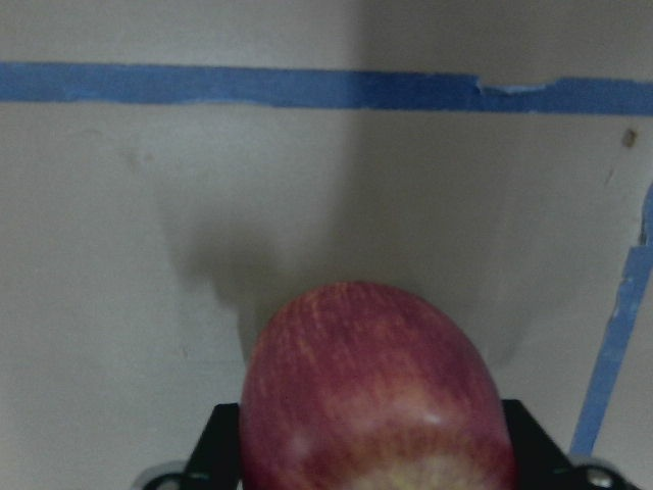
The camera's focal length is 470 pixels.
Question: is the point at (x=480, y=270) closer than 0.4 meters to the camera
Answer: Yes.

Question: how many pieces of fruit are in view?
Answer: Just one

Question: For this image, determine the depth of the point at (x=451, y=251). Tell me briefly.
Answer: Depth: 0.157 meters.

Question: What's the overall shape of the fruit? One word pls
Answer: Round

Question: What's the depth of the point at (x=556, y=268) in this frame? Answer in a sentence.
Answer: It's roughly 0.161 meters from the lens.

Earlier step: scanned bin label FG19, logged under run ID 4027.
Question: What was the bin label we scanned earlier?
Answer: Bin label FG19

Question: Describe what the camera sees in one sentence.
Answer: A red apple is held between dark gripper fingers above a pale surface marked with strips of blue tape.

Question: What's the distance from my viewpoint to the apple at (x=372, y=388)? Answer in a sentence.
Answer: That's 0.118 meters.

